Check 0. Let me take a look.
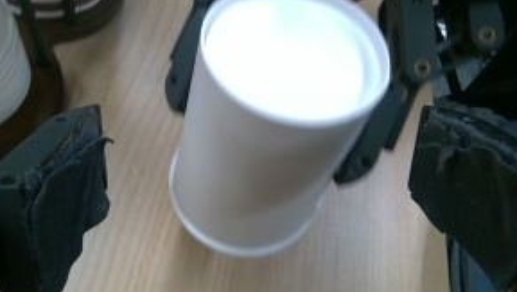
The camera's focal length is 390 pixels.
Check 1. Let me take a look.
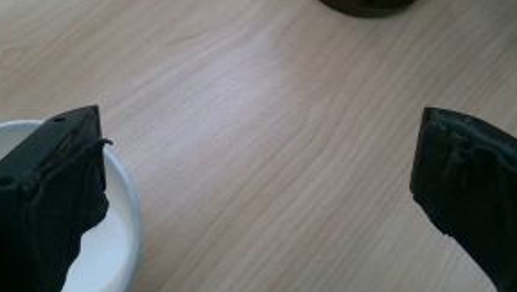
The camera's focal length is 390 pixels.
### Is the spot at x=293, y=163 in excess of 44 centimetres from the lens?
no

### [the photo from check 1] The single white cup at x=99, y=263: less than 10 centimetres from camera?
no

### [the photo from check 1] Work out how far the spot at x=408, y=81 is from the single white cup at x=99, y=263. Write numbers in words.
twenty-three centimetres

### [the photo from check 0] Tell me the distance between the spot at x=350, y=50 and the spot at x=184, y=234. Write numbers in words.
fifteen centimetres

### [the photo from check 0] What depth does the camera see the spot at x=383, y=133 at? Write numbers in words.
fourteen centimetres

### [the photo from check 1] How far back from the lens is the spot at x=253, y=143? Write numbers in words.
twenty-four centimetres

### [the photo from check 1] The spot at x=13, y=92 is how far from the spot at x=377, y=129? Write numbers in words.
twenty-three centimetres

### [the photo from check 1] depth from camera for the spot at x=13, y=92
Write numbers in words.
twenty-one centimetres

